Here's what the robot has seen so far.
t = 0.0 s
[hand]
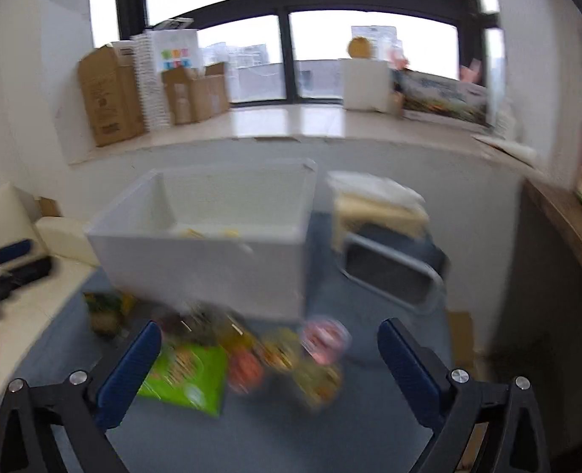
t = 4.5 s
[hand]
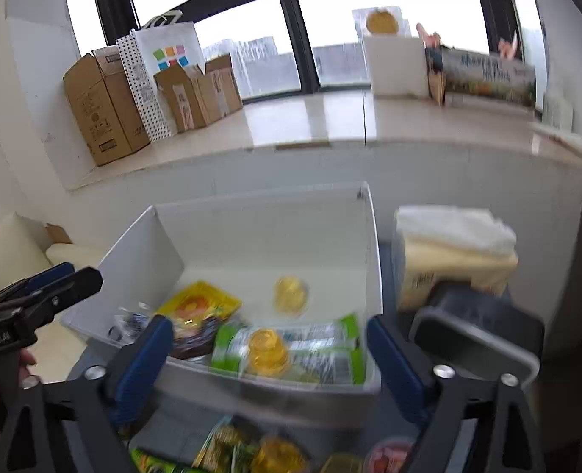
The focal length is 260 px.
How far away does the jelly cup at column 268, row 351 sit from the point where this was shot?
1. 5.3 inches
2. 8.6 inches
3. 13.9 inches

2

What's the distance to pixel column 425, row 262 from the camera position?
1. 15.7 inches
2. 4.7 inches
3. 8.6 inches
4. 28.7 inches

3

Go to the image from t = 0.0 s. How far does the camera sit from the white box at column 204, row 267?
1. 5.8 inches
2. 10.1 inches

2

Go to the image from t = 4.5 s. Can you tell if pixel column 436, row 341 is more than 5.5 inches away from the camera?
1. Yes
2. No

1

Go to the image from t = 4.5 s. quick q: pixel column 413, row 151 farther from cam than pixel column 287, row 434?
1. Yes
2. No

1

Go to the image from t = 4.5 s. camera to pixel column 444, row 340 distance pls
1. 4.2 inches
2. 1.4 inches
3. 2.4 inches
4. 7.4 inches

4

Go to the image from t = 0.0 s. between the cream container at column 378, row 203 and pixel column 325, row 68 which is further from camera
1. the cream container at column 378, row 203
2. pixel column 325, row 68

2

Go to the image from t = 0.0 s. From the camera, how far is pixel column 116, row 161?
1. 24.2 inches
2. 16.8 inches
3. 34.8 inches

1

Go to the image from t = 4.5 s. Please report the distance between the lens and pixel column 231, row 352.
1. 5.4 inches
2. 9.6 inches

2

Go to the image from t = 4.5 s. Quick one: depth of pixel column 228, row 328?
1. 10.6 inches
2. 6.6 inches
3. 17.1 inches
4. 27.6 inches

1

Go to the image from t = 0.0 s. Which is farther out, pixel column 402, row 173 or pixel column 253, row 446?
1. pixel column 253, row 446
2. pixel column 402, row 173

2

